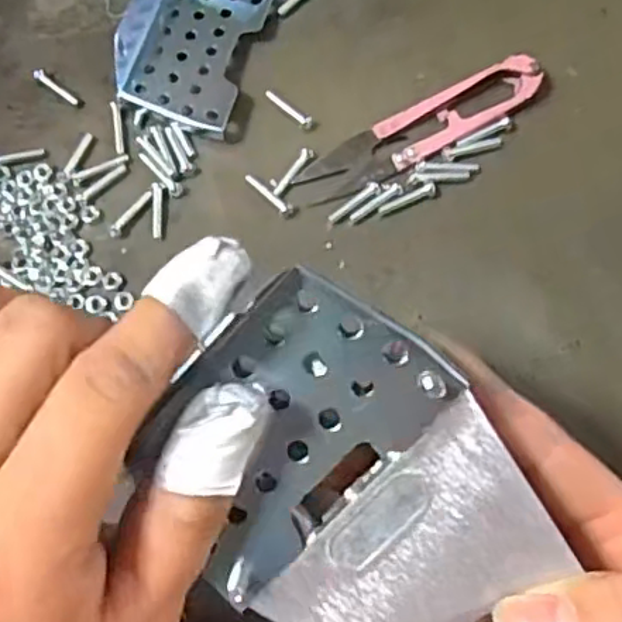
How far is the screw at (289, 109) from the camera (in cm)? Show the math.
Endpoints: (264, 95), (314, 127)
Actual size: about 2.3 cm
Apparent size = sqrt((314 - 264)^2 + (127 - 95)^2) = 59 px
Focal length: about 790 px
Distance = focal length * actual size / apparent size = 790 * 2.3 / 59 = 30.8 cm
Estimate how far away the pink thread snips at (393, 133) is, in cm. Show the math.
Endpoints: (297, 189), (542, 67)
Actual size: about 10.5 cm
Apparent size = sqrt((542 - 297)^2 + (189 - 67)^2) = 274 px
Distance = focal length * actual size / apparent size = 790 * 10.5 / 274 = 30.3 cm
